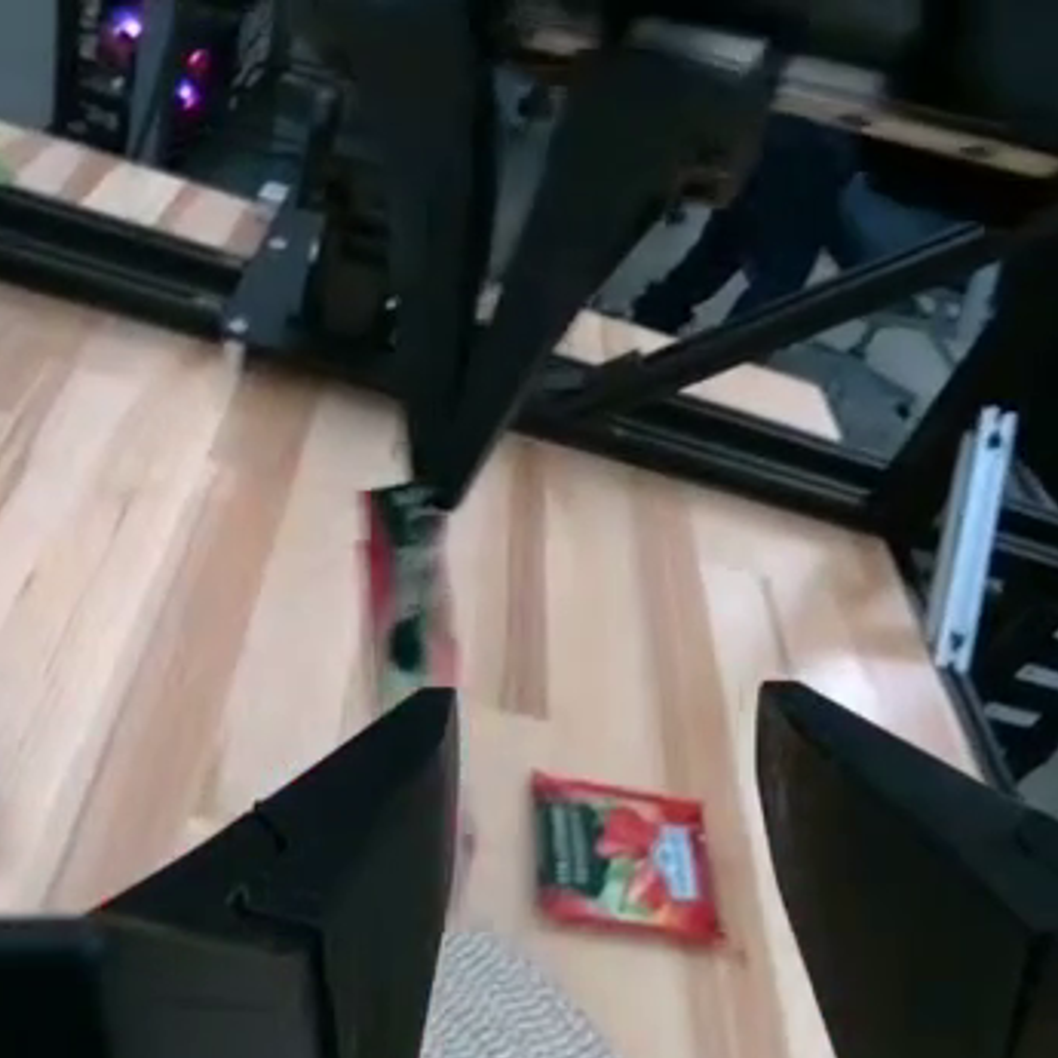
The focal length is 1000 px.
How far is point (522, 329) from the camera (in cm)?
15.8
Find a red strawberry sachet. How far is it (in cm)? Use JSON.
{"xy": [624, 857], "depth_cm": 38.1}
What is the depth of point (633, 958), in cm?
35.5
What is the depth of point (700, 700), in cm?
46.9
